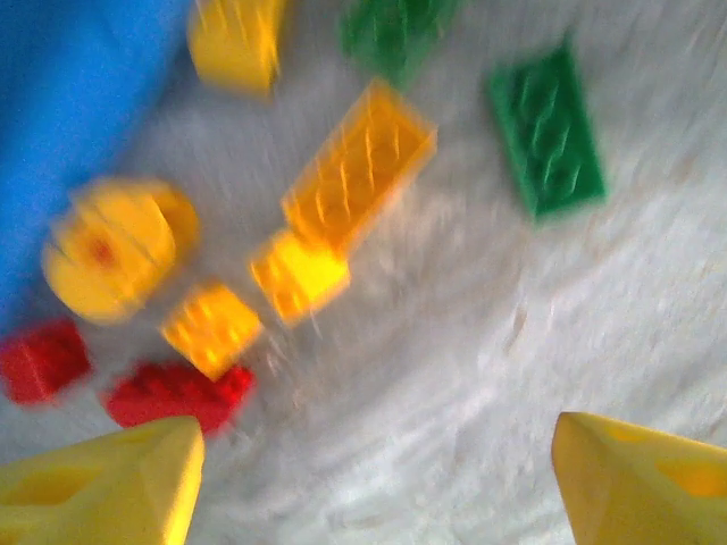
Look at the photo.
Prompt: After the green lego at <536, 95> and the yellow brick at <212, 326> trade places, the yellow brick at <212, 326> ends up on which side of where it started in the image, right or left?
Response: Right.

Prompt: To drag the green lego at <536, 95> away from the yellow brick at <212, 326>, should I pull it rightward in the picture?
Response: Yes.

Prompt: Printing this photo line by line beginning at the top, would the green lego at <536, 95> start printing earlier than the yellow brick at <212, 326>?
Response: Yes.

